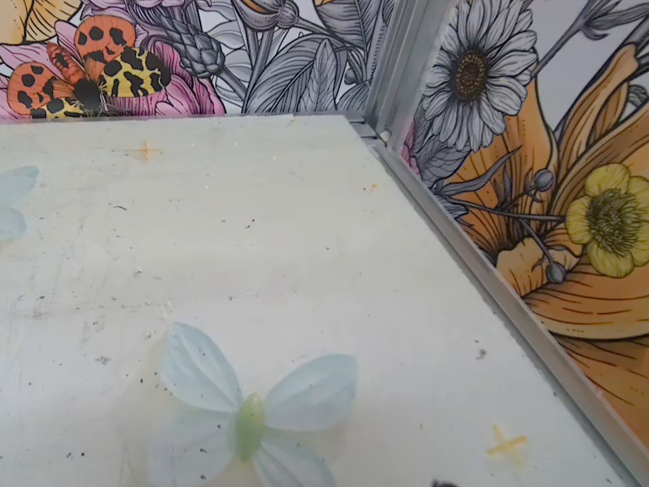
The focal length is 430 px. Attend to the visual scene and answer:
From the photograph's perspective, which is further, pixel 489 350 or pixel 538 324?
pixel 538 324

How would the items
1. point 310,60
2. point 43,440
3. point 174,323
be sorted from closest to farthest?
point 43,440 → point 174,323 → point 310,60

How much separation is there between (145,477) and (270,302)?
11.6 centimetres

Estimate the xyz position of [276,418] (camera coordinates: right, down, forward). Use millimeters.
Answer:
(-25, 80, 206)

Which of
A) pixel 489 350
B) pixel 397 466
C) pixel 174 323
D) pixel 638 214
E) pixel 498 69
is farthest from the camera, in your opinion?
pixel 498 69

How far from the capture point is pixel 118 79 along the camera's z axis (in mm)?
385

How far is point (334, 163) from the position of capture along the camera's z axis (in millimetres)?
385

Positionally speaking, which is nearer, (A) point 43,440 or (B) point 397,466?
(A) point 43,440

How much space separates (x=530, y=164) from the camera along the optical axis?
0.378m

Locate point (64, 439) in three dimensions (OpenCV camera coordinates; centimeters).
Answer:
(-11.6, 8.3, 16.7)

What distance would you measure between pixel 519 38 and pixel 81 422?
392mm

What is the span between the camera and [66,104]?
0.377 metres

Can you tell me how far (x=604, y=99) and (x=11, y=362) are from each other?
1.255 ft

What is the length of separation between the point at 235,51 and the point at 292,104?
87 millimetres

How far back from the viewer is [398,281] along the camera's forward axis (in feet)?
0.973

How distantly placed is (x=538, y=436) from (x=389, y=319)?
8.6 centimetres

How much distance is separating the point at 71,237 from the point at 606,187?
34.6cm

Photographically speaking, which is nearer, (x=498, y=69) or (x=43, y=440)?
(x=43, y=440)

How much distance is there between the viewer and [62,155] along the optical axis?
30.9 cm

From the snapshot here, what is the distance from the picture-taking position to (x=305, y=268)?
0.285 meters

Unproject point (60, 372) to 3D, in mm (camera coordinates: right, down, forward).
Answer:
(-132, 61, 187)

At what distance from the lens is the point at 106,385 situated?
190 mm

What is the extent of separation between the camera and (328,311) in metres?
0.263
